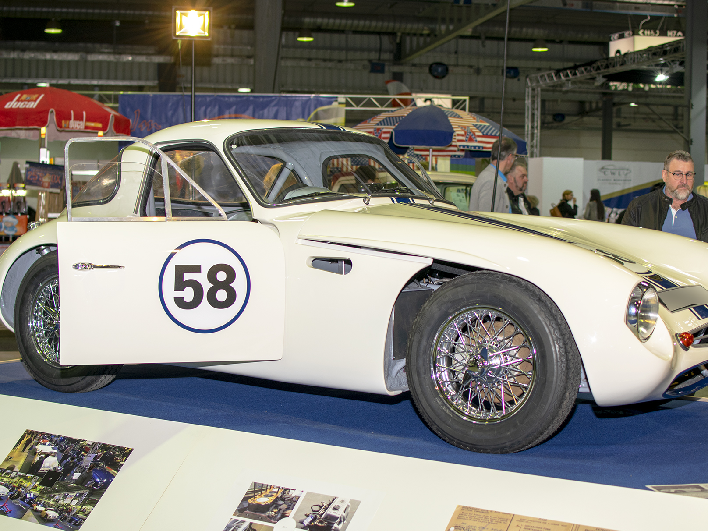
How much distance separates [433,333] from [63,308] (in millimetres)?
1628

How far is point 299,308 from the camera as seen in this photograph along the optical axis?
298cm

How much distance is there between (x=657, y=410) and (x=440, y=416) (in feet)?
4.22

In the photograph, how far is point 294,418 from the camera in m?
3.15

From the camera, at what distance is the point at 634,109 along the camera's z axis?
31.3m

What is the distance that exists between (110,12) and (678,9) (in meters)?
14.9

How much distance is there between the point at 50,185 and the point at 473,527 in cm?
880

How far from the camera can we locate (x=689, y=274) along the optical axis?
3.05 m

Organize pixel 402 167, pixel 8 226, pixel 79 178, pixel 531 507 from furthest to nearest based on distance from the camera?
pixel 79 178, pixel 8 226, pixel 402 167, pixel 531 507

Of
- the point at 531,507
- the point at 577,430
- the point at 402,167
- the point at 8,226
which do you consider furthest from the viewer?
the point at 8,226

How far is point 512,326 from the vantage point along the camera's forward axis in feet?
8.51

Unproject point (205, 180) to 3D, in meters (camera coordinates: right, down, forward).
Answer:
(-0.79, -0.45, 3.76)

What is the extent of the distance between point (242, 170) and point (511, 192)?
2808 millimetres

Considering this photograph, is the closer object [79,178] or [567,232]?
[567,232]

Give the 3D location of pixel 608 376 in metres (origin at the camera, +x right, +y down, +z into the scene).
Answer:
(0.86, 0.37, 2.39)

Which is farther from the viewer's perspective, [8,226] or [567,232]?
[8,226]

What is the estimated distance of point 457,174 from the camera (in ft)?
29.2

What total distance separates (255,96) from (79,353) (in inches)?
400

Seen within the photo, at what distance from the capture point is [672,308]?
261 centimetres

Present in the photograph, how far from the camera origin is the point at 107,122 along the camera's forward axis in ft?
29.8

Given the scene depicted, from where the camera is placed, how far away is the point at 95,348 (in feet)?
10.1

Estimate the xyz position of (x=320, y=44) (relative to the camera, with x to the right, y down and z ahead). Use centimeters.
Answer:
(-117, -771, 2458)

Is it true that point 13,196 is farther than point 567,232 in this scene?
Yes
